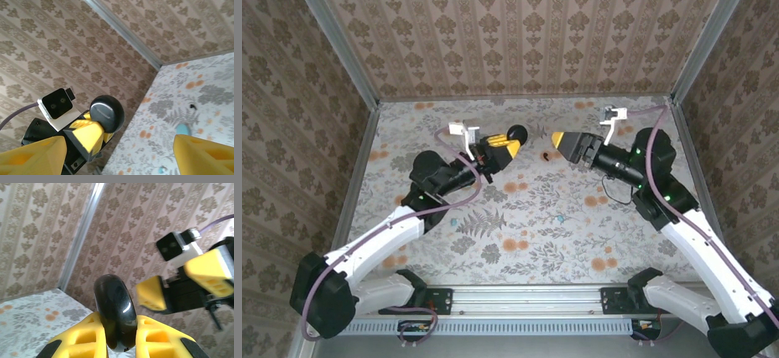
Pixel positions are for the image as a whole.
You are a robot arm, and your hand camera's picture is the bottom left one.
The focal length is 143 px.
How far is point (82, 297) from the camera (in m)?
0.863
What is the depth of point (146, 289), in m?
0.207
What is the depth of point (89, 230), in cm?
81.4
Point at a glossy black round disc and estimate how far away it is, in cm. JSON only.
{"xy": [114, 309], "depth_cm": 7.1}
